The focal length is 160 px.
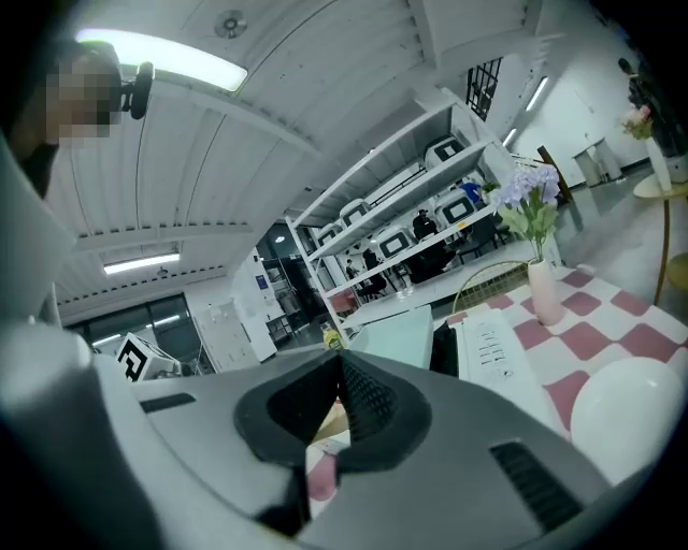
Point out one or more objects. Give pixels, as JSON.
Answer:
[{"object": "pan", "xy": [404, 333]}]

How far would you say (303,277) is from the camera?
627.2 cm

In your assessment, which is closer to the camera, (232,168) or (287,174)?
(232,168)

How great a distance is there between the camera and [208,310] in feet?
9.701

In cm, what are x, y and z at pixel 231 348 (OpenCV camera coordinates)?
(-243.4, 166.2, 297.4)

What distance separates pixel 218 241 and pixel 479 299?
392.1 cm

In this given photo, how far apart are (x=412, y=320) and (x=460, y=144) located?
1.467 meters

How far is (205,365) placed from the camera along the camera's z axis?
106.92 inches

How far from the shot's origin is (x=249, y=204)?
2.418 m

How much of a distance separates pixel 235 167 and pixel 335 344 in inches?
92.51

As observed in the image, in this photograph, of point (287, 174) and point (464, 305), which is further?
point (287, 174)

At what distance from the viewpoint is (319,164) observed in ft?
6.846

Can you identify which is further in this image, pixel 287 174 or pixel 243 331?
pixel 243 331

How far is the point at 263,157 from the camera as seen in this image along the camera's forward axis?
1.725 metres

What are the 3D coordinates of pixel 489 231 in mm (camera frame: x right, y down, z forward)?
(1554, -440, 1346)

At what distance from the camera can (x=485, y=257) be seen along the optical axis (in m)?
1.227

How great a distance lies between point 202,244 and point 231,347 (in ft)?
7.399

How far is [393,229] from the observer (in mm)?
1296
